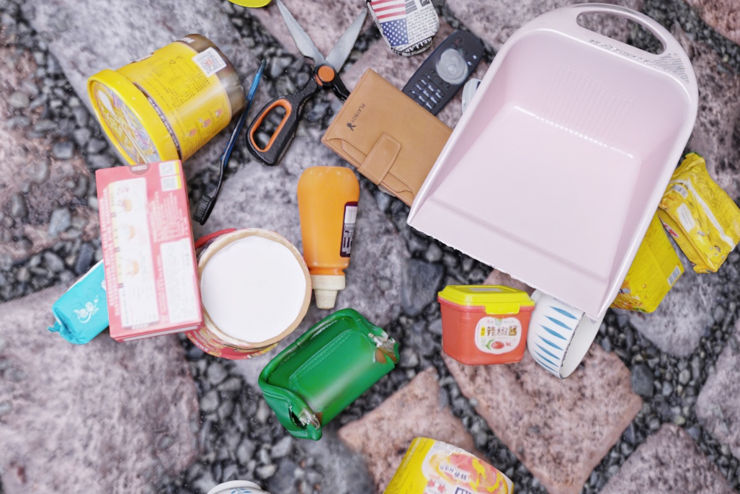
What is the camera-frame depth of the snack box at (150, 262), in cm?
57.2
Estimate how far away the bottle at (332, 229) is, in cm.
70.0
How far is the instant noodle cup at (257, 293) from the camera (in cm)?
64.4
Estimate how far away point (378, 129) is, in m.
0.713
